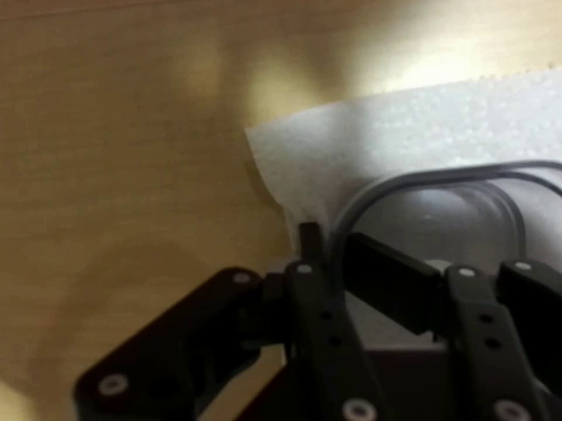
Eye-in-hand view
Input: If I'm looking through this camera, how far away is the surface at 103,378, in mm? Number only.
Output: 83
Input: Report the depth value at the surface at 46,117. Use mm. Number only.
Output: 173
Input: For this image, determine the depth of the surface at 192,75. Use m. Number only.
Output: 0.168
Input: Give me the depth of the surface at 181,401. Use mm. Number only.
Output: 85
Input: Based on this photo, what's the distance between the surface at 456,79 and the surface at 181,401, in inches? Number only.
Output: 5.7
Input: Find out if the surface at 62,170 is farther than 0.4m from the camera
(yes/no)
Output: No
